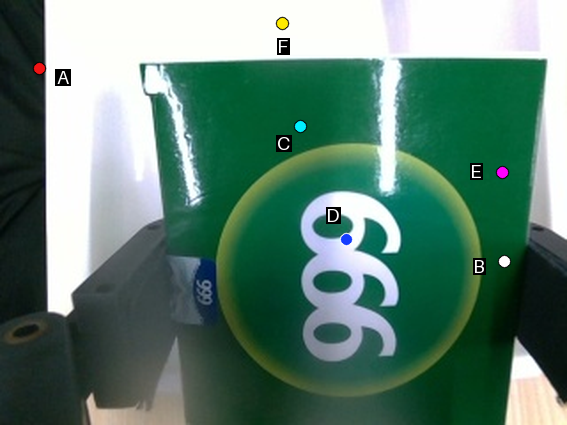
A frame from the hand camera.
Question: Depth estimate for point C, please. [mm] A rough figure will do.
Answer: I'd say 71 millimeters.

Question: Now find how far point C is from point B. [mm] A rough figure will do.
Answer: roughly 49 millimeters

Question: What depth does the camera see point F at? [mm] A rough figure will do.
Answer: Somewhere near 265 millimeters.

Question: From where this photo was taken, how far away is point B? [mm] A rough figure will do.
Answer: Around 75 millimeters.

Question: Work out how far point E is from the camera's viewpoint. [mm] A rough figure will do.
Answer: I'd estimate 71 millimeters.

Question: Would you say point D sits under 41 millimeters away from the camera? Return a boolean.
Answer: False

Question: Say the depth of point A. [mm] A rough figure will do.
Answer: I'd say 345 millimeters.

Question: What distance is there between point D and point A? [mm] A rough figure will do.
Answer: Roughly 375 millimeters in a straight line.

